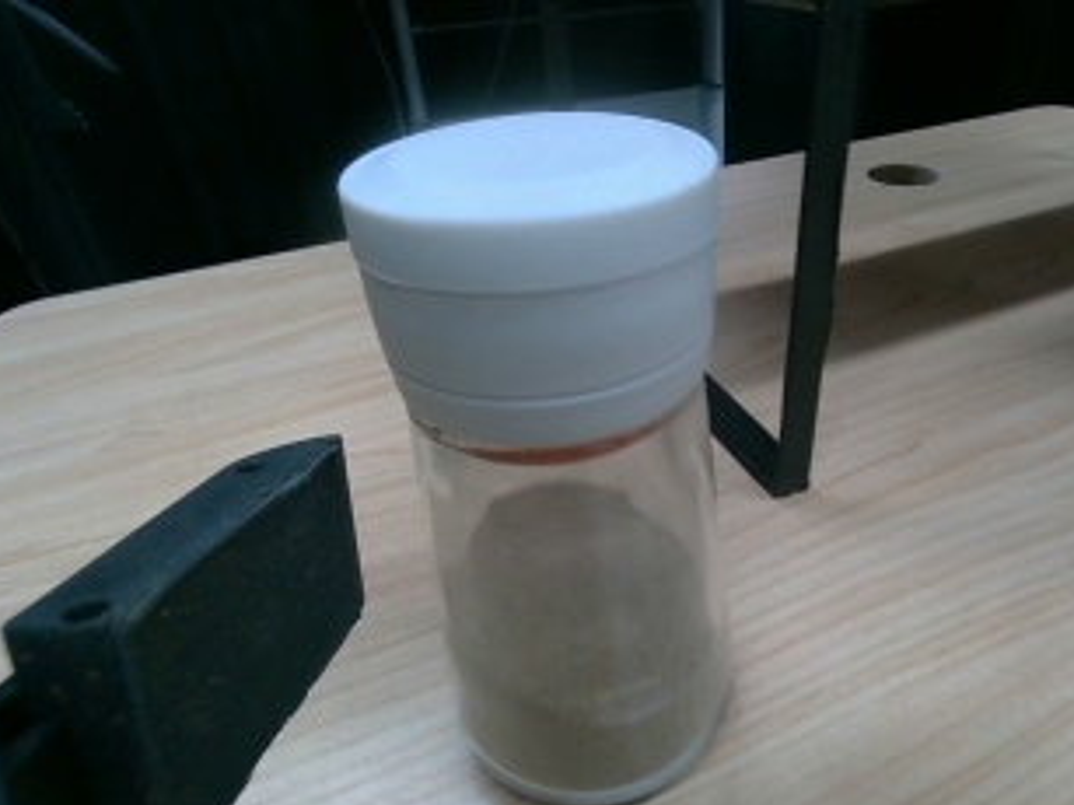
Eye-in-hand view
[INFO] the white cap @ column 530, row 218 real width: 45mm
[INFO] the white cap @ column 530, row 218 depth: 84mm
